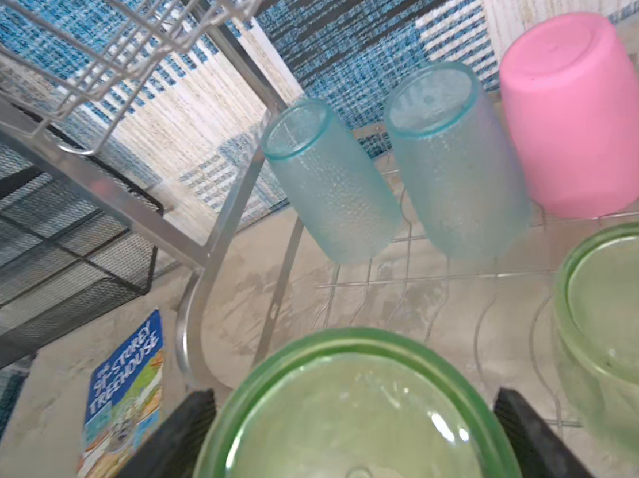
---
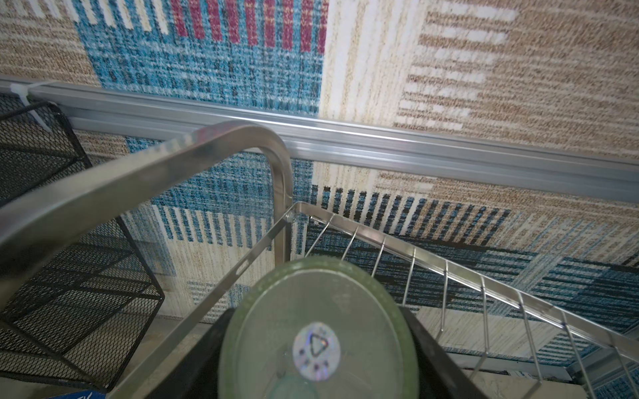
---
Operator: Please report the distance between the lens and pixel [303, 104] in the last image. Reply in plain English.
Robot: I'd say 217 mm.
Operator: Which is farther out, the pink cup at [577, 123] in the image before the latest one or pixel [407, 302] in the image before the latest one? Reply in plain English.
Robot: Pixel [407, 302] in the image before the latest one, I'd say.
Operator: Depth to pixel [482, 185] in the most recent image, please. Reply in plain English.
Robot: Roughly 257 mm.
